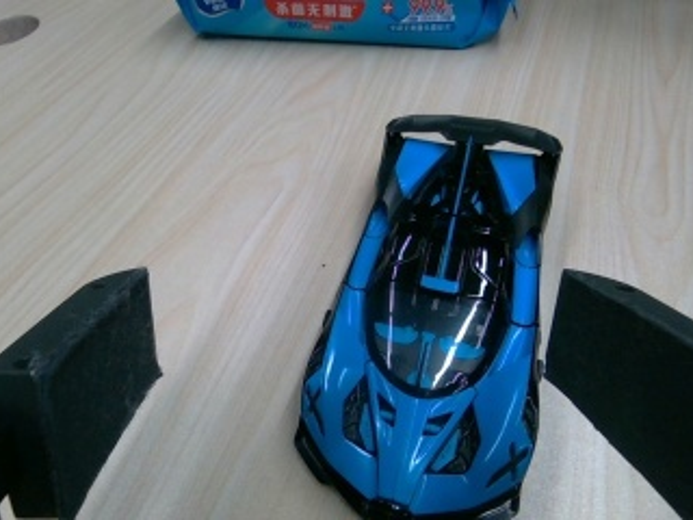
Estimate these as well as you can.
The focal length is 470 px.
Please tell me the depth of the toy car at [436, 334] as seen from the camera. Use cm.
It's about 14.7 cm away.

The spot at pixel [440, 180] or the spot at pixel [354, 330], farther from camera?
I'd go with the spot at pixel [440, 180].

Ranking the spot at pixel [505, 107] and the spot at pixel [315, 458] by distance from the camera, which comes out farther?
The spot at pixel [505, 107] is more distant.

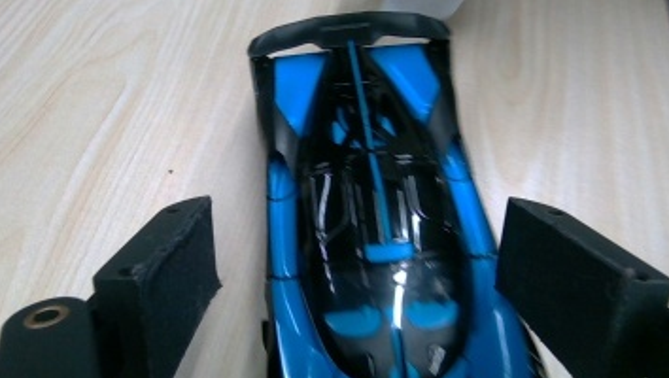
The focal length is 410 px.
Please tell me the depth of the toy car at [384, 280] as seen from the camera. Use cm.
It's about 9.5 cm away.

The spot at pixel [350, 57] or the spot at pixel [388, 222], farther from camera?
I'd go with the spot at pixel [350, 57].

Ranking the spot at pixel [282, 89] and the spot at pixel [654, 108] by distance from the camera, which comes out farther?
The spot at pixel [654, 108] is more distant.

